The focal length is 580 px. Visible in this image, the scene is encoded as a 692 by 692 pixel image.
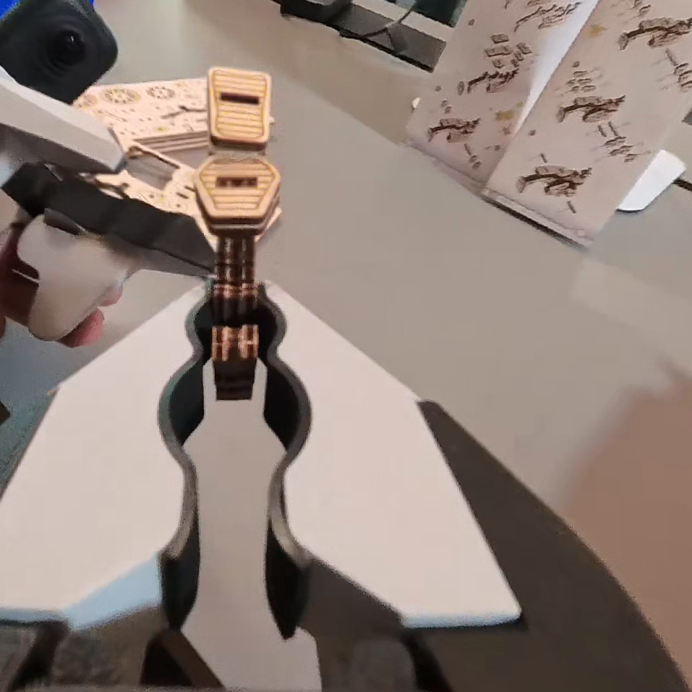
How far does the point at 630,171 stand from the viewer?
1.461 ft

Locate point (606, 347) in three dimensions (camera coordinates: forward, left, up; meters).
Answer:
(0.389, -0.149, -0.001)

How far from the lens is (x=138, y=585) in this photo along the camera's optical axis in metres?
0.065

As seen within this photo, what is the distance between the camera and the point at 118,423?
0.276ft

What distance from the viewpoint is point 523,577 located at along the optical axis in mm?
73

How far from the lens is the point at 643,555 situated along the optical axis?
28.6 cm

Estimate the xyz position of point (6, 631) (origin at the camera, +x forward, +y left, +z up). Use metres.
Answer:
(0.057, 0.036, -0.031)

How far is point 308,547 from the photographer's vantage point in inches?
2.81

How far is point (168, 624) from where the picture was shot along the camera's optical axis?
0.073 meters

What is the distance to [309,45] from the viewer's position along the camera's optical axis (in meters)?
0.656

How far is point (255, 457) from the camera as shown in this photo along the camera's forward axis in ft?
0.858

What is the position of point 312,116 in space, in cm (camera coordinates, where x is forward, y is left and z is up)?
(52.9, 3.8, 20.9)
